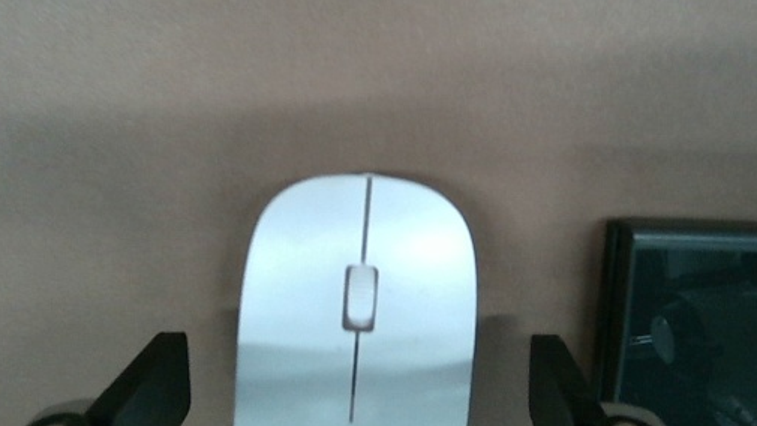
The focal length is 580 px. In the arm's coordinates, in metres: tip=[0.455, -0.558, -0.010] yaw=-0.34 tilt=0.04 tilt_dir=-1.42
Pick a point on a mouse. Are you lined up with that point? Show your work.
Mouse: pixel (356, 347)
Going straight down, the gripper lands at: (359, 368)
Error right in the picture ≈ 0.000 m
Error up in the picture ≈ 0.020 m
Picture right, in the arm's axes = (cos(yaw), sin(yaw)) = (cos(-0.34), sin(-0.34)) = (0.943, -0.333)
Picture up, in the arm's axes = (-sin(yaw), cos(yaw)) = (0.333, 0.943)
Move = error right · picture right + error up · picture up = 0.000 · (0.943, -0.333) + 0.020 · (0.333, 0.943) = (0.007, 0.019) m
Goal = tip + move = (0.455, -0.558) + (0.007, 0.019) = (0.462, -0.539) m
Length of the move = √(0.007² + 0.019²) = 0.02025 m
Lined up (within 0.02 m)? 0.02025 ≥ 0.02, so no
